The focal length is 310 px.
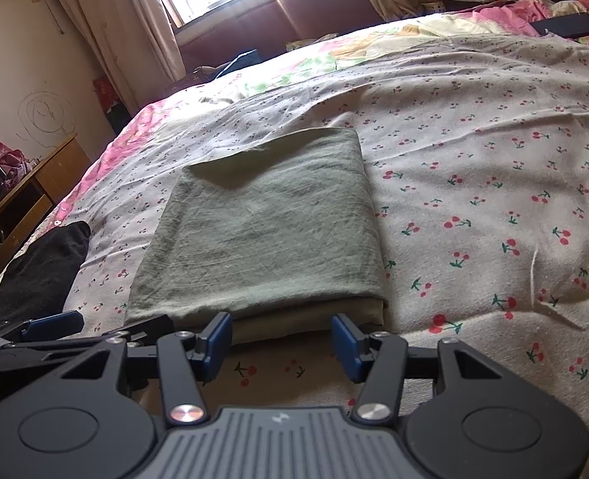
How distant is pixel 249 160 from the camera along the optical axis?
1.058 ft

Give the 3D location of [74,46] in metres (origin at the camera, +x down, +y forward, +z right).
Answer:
(-1.597, 1.763, -1.772)

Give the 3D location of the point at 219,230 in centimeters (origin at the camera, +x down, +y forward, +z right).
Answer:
(-0.8, 26.0, -6.2)

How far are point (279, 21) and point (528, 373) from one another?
2.264 m

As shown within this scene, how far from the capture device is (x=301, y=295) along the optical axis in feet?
0.576

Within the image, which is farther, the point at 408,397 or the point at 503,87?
the point at 503,87

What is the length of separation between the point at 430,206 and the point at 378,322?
100 millimetres

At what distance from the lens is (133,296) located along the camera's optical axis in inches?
8.63

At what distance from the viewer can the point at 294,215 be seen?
239mm

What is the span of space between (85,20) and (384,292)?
286.2cm

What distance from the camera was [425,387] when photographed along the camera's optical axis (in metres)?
0.127

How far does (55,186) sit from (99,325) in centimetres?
134.7

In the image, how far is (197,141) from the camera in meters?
0.586

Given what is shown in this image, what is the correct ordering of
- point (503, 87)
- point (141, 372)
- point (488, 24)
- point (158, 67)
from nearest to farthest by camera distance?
point (141, 372), point (503, 87), point (488, 24), point (158, 67)

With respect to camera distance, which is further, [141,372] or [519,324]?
[519,324]

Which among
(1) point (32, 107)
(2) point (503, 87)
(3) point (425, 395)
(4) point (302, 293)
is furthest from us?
(1) point (32, 107)

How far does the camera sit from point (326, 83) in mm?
515

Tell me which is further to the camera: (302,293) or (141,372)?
(302,293)

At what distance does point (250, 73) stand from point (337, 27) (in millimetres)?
1215

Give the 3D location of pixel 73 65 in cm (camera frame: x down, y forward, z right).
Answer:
(-140.6, 178.4, -173.1)

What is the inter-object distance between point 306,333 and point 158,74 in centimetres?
239.5

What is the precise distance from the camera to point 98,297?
0.982 ft

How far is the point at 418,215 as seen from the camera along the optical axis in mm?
211
